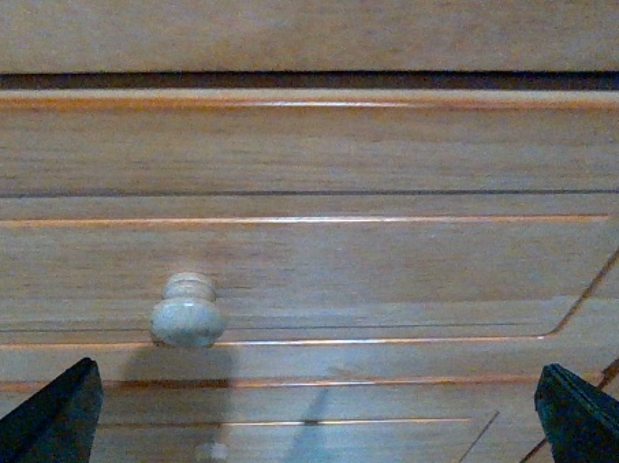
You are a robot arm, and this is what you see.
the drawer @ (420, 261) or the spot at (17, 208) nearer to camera The spot at (17, 208).
